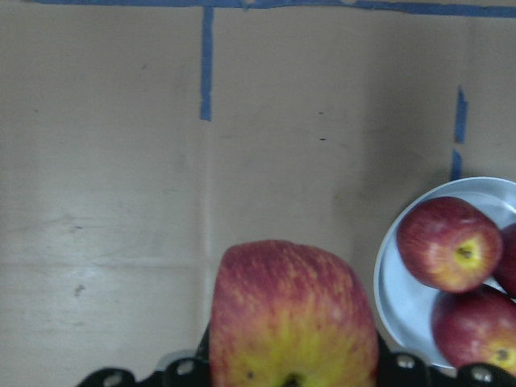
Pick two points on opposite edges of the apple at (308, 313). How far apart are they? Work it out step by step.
Actual span ≈ 5.3 cm
Edges: (211, 313), (372, 313)
Apparent span = 372 - 211 = 161 px
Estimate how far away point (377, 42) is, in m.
0.34
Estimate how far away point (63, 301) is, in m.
0.36
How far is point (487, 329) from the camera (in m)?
0.30
